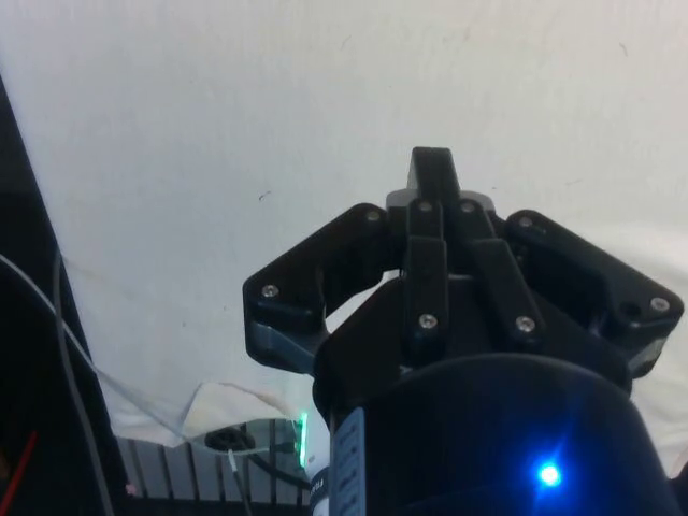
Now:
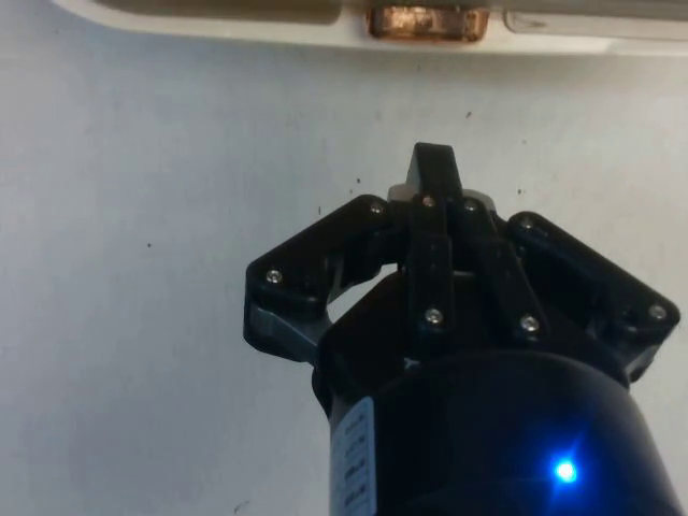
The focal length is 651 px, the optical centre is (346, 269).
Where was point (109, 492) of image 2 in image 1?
[163, 181]
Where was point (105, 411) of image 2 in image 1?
[157, 112]
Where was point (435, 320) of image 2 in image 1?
moved
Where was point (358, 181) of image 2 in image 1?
out of view
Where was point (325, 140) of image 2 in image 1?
out of view
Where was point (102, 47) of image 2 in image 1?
out of view
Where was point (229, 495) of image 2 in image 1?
[258, 185]
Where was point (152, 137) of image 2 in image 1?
out of view
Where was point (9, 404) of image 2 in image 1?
[77, 104]
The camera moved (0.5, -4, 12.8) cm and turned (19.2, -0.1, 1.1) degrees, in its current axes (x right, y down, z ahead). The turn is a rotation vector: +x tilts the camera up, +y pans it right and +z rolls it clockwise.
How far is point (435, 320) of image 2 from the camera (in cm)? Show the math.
Same point in image 1: it moved, so can't triangulate
Estimated depth ~ 13.5 cm
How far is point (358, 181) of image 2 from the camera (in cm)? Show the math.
Same point in image 1: out of view, so can't triangulate
Estimated depth ~ 41.6 cm
